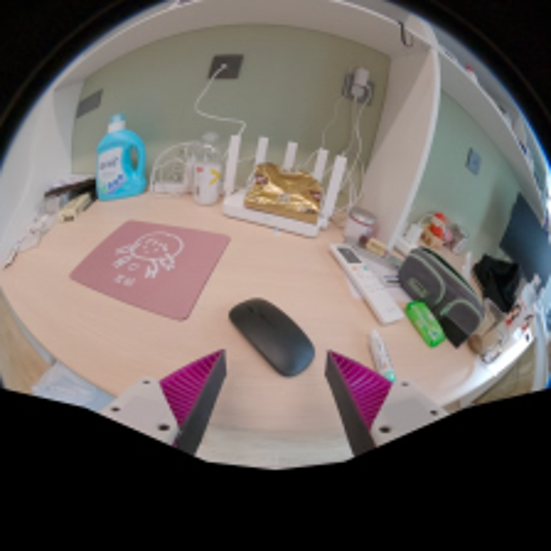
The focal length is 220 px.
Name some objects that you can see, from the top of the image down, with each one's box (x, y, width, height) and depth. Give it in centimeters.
blue detergent bottle: [96, 113, 49, 89], 44.8 cm
clear plastic bottle: [194, 133, 27, 71], 43.1 cm
white wifi router: [221, 135, 126, 101], 44.8 cm
gold foil package: [244, 162, 78, 62], 41.7 cm
glass jar: [344, 207, 32, 41], 44.8 cm
pink mouse pad: [71, 221, 158, 99], 30.2 cm
white remote control: [330, 244, 73, 81], 34.6 cm
gray pencil case: [398, 248, 87, 99], 30.5 cm
black computer mouse: [229, 298, 86, 78], 21.6 cm
green packet: [406, 300, 39, 47], 29.2 cm
white tube: [371, 330, 25, 51], 23.4 cm

